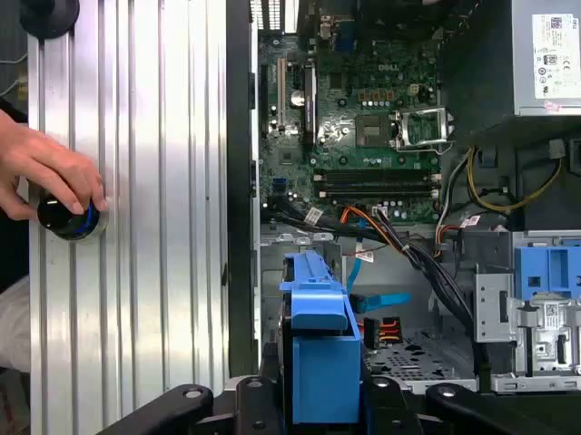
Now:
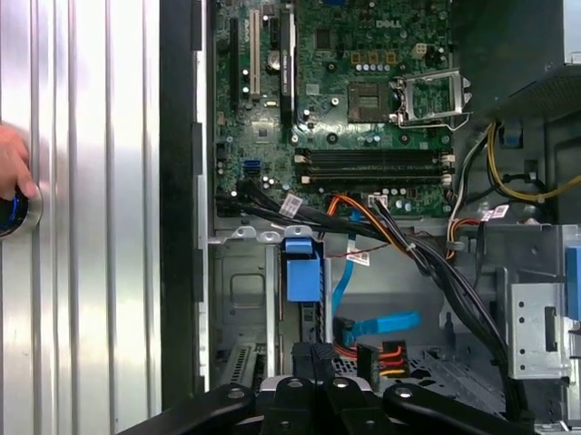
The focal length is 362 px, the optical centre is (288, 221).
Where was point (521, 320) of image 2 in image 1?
[482, 300]
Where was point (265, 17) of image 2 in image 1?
[289, 63]
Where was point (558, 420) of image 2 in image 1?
[509, 371]
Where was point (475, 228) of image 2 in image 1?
[456, 233]
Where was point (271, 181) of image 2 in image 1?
[295, 195]
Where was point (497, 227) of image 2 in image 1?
[471, 232]
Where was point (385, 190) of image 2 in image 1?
[385, 202]
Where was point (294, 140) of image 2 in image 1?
[313, 162]
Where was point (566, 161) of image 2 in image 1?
[531, 179]
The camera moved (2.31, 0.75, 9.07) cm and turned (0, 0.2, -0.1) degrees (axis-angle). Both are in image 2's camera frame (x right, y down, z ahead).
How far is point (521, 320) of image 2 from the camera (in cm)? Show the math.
Same point in image 1: (482, 300)
Lens distortion: small
With the camera's turn undone = (482, 300) rotated by (0, -0.2, 0.1) degrees = (480, 300)
Disparity in x = 480 - 521 = -41 px
Pixels from centre = 480 - 288 = 192 px
Depth = (focal length × move right - pixels from centre × move ahead) / disparity = (362 × 2.31 - 192 × 9.07) / (-41) = (836.22 - 1741.44) / (-41) = -905.22 / (-41) = 22.1 cm
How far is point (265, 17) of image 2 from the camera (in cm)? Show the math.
Same point in image 1: (289, 63)
Lens distortion: small
With the camera's turn undone = (289, 63) rotated by (0, -0.2, 0.1) degrees = (288, 63)
Disparity in y = 63 - 17 = 46 px
Pixels from centre = 63 - 221 = -158 px
Depth = (focal length × move down - pixels from centre × move ahead) / disparity = (362 × 0.75 - (-158) × 9.07) / 46 = (271.5 - (-1433.06)) / 46 = 1704.56 / 46 = 37.1 cm
